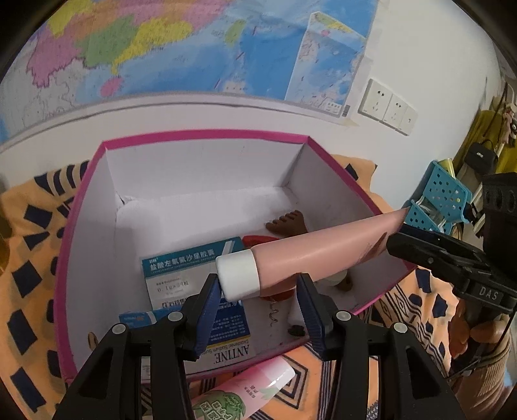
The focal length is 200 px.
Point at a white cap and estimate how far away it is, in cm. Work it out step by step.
Location: (237, 273)
Edge pixels: (233, 252), (243, 298)
Apparent size = sqrt((243 - 233)^2 + (298 - 252)^2) = 47 px
Physical size ≈ 2.8 cm
Depth = focal length * physical size / apparent size = 200 * 2.8 / 47 = 11.9 cm
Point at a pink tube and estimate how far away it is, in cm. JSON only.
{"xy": [262, 270], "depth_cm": 11.4}
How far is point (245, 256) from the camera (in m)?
0.117
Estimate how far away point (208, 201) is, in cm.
28.4
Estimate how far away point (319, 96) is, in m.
0.289
